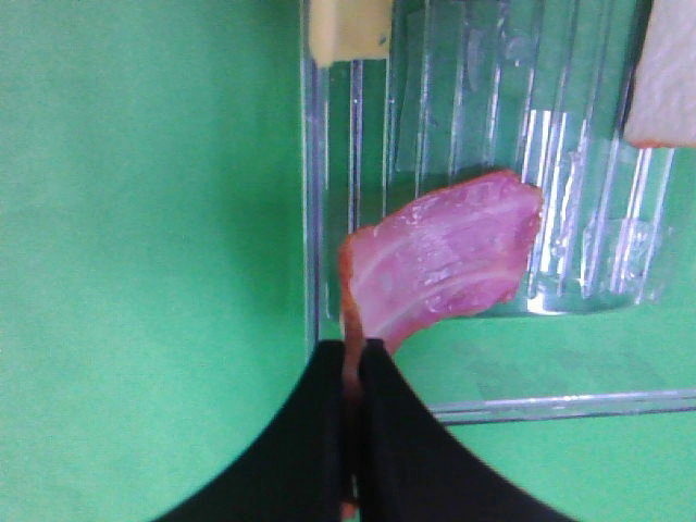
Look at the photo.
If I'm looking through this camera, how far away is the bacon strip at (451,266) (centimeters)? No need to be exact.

17 cm

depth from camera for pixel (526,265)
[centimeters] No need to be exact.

18 cm

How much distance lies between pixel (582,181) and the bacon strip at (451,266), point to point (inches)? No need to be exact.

2 in

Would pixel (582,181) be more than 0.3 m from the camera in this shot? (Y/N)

N

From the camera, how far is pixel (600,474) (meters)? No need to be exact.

0.23 m

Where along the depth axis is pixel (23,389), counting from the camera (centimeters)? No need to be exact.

19 cm

